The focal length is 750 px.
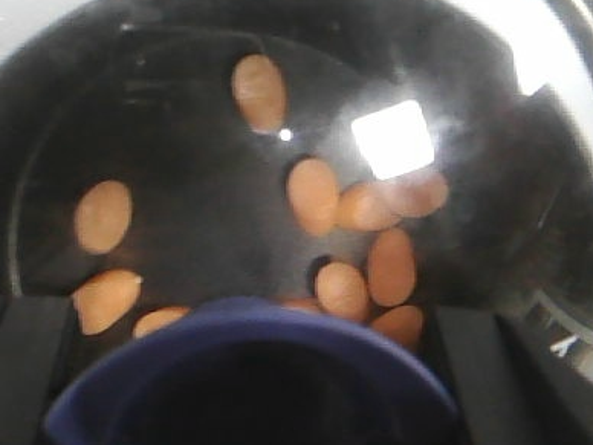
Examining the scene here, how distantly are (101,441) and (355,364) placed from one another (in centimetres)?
3.3

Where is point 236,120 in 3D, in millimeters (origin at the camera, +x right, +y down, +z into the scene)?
(-20, -34, 247)

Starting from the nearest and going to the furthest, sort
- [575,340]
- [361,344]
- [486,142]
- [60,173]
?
[361,344]
[575,340]
[60,173]
[486,142]

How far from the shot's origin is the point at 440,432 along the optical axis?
95 millimetres

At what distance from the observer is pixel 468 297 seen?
26.2 centimetres

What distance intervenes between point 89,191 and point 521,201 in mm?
145

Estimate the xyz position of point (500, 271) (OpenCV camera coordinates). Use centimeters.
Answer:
(6.9, 1.6, 26.2)

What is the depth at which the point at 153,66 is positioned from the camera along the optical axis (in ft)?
0.768

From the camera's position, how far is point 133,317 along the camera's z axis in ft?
0.828

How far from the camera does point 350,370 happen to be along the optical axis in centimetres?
9.5

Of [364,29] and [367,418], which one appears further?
[364,29]

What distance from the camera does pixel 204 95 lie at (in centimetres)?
24.3

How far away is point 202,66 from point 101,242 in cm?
6.6

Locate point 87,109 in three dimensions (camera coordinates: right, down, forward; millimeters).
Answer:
(-66, -36, 234)

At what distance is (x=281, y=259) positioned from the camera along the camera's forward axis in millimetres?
259

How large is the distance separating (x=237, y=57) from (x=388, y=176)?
2.56 inches

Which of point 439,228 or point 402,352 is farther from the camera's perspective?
point 439,228

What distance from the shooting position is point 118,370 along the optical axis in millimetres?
91

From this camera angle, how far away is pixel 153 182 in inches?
9.69

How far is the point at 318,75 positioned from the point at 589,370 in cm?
11.9

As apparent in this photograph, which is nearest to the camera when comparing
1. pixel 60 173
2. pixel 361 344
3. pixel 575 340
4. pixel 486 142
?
pixel 361 344

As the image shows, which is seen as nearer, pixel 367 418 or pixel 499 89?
pixel 367 418
